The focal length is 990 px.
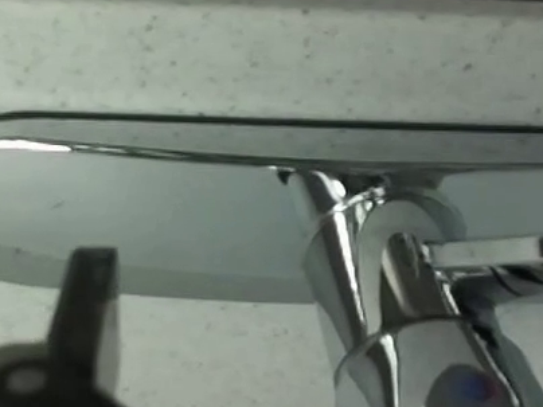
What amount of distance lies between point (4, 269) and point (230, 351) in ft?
0.293

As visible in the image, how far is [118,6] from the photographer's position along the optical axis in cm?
24.2

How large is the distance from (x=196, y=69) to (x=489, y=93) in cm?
8.2

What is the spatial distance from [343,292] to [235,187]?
0.136 ft

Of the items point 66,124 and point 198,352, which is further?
point 198,352

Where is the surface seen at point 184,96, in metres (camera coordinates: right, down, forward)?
(-0.024, -0.029, 0.263)

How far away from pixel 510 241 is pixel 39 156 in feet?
0.399

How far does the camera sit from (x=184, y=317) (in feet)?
1.068

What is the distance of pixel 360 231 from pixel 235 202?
0.035 metres

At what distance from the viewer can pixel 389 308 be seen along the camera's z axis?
25.0 cm

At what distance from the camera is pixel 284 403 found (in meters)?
0.365

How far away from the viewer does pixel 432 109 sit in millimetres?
279

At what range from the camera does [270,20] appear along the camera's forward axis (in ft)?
0.823

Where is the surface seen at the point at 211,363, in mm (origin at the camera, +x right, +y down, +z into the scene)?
(-21, 55, 343)

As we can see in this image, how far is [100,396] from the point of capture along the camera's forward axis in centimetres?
11.4

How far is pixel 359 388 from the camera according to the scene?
241 mm

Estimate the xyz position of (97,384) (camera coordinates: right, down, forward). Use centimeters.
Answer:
(-2.3, 2.3, 12.7)

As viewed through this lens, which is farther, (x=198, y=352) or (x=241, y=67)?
(x=198, y=352)

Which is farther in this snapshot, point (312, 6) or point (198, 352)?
point (198, 352)

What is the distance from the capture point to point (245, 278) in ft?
0.972

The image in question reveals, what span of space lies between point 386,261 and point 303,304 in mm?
50
